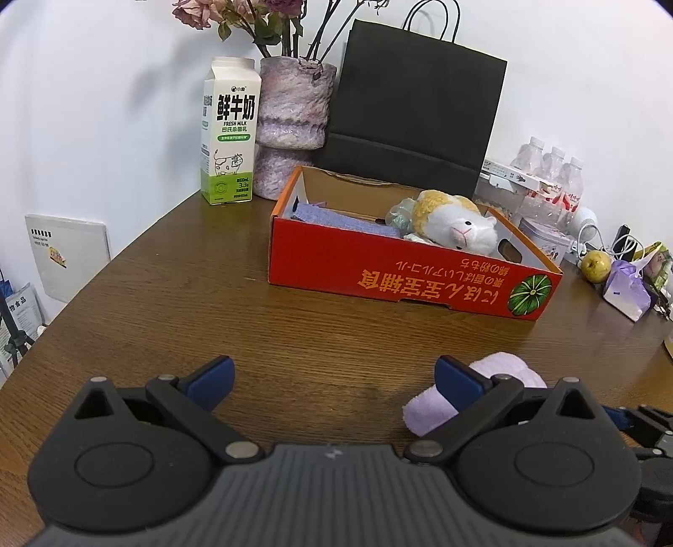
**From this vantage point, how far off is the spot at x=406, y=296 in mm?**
306

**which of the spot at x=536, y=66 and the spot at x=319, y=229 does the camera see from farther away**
spot at x=536, y=66

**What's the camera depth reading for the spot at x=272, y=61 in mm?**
377

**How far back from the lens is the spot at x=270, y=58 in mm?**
376

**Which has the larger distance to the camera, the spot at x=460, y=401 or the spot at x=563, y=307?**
spot at x=563, y=307

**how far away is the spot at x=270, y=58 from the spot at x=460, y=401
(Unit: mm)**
487

